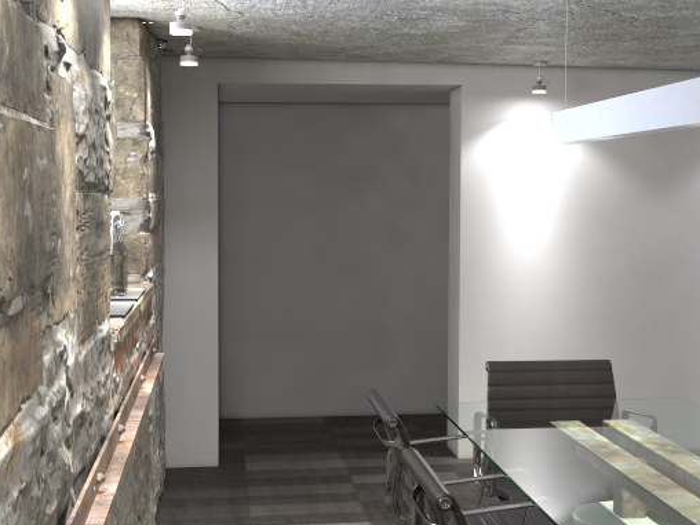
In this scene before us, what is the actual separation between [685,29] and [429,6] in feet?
4.02

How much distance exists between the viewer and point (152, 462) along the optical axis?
16.5ft

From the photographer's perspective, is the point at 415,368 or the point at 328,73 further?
the point at 415,368

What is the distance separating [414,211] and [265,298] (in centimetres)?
111

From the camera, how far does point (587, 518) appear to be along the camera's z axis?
2758mm

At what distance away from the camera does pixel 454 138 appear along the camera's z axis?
6.77 meters

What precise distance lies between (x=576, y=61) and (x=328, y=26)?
1716mm

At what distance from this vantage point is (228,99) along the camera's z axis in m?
7.60

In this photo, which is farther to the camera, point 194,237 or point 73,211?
point 194,237

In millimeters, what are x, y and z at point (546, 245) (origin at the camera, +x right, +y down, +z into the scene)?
(1079, -91, 6650)

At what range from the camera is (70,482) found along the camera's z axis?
237cm

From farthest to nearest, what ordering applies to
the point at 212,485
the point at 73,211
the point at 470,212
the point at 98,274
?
the point at 470,212
the point at 212,485
the point at 98,274
the point at 73,211

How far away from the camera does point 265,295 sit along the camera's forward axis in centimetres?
788

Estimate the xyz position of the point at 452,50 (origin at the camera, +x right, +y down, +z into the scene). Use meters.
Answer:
(0.50, -1.04, 5.96)

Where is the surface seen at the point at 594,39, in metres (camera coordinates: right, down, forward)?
(1.10, -1.00, 5.42)

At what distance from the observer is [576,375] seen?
14.6 ft

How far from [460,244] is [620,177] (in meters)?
0.97

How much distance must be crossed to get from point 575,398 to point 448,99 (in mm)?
3518

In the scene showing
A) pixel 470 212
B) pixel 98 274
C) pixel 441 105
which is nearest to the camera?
pixel 98 274

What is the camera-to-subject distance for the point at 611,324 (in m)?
6.71

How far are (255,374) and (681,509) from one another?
5.25m

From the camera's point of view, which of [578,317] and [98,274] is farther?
[578,317]

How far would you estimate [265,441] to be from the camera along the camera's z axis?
23.5 ft
